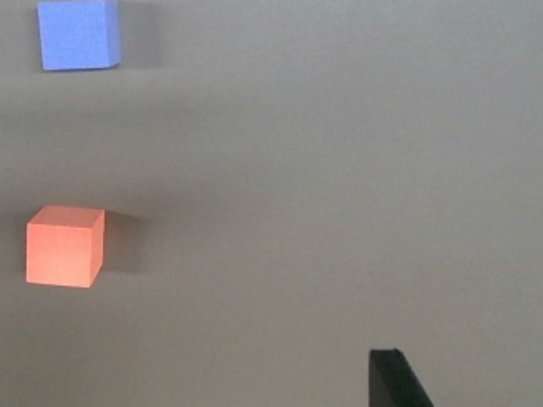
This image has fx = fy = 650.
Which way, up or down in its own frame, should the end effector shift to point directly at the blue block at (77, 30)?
up
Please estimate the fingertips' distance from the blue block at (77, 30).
about 44.4 centimetres
